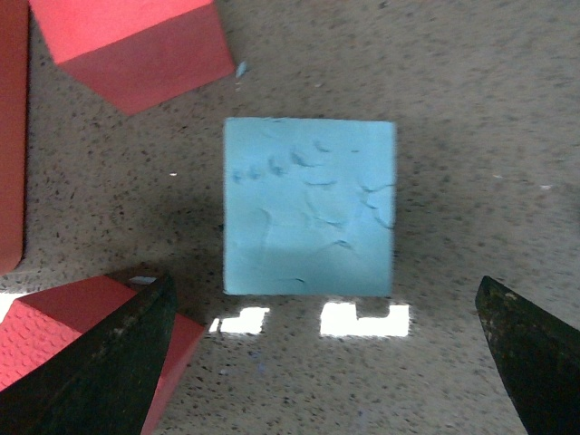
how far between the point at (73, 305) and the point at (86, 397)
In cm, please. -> 8.1 cm.
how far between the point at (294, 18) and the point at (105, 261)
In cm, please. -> 15.3 cm.
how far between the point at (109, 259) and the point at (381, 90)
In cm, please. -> 16.0 cm.
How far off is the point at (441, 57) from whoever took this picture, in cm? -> 18.3 cm.
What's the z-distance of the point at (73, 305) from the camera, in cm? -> 13.1 cm.
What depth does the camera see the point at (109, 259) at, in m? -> 0.176 m.
